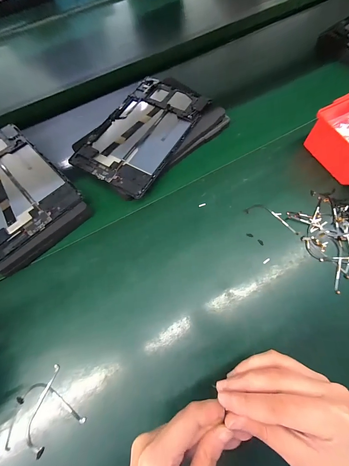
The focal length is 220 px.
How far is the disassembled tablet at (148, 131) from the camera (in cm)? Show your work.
Edge pixels: (171, 78), (100, 180)
Physical size ≈ 22.3 cm
Size in pixels = √((171 − 100)² + (180 − 78)²) = 124 px
Depth = focal length × physical size ÷ size in pixels = 220 × 22.3 ÷ 124 = 39.6 cm
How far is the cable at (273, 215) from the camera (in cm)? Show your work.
Edge pixels: (244, 210), (299, 233)
Physical size ≈ 9.2 cm
Size in pixels = √((299 − 244)² + (233 − 210)²) = 60 px
Depth = focal length × physical size ÷ size in pixels = 220 × 9.2 ÷ 60 = 33.7 cm
